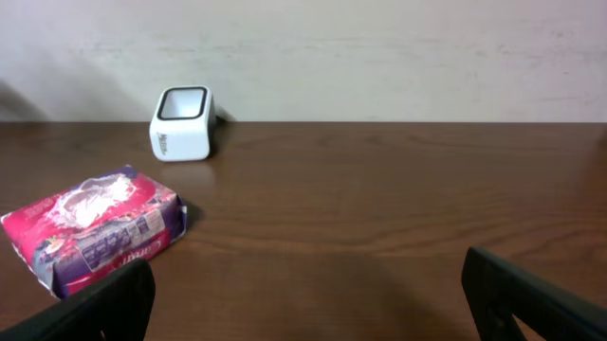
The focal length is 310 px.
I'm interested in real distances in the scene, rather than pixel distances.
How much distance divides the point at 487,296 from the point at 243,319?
0.222 metres

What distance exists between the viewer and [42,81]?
0.603 m

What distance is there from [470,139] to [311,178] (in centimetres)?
30.7

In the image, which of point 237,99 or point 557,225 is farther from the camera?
point 237,99

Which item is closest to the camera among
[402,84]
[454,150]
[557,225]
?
[557,225]

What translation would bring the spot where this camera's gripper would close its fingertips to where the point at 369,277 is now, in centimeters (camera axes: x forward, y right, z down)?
(19.9, 6.6, 6.8)

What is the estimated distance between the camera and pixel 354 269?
0.301 meters

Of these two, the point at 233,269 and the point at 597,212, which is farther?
the point at 597,212

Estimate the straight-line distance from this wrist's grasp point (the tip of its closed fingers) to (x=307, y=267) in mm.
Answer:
219

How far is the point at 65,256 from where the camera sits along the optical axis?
0.821 ft

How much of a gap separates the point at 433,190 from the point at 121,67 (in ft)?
1.931

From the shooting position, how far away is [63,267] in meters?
0.246

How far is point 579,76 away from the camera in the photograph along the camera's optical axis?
0.546 m

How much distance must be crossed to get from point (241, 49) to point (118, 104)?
28.7 centimetres

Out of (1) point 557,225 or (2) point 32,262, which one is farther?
(1) point 557,225

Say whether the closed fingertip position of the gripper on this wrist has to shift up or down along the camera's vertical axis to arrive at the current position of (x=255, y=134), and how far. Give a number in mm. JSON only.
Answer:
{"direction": "up", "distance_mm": 100}

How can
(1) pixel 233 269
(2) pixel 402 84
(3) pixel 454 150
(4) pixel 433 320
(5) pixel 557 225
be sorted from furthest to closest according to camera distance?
(2) pixel 402 84, (3) pixel 454 150, (5) pixel 557 225, (1) pixel 233 269, (4) pixel 433 320

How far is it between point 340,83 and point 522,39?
0.313 m

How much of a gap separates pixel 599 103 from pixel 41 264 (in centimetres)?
85.8

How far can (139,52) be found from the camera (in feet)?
1.850

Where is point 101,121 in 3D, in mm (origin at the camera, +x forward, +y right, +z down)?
(632, -412, -99)

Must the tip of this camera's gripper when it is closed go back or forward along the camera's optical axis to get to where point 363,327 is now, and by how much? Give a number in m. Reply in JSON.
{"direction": "forward", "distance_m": 0.156}

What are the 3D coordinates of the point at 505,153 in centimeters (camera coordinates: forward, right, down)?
(49.3, 33.0, -2.5)

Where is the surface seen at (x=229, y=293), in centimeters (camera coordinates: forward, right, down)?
(28.0, -6.5, 11.3)

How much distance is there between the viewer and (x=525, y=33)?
1.684 feet

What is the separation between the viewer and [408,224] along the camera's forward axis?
35.5 cm

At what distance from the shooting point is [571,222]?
35.5 centimetres
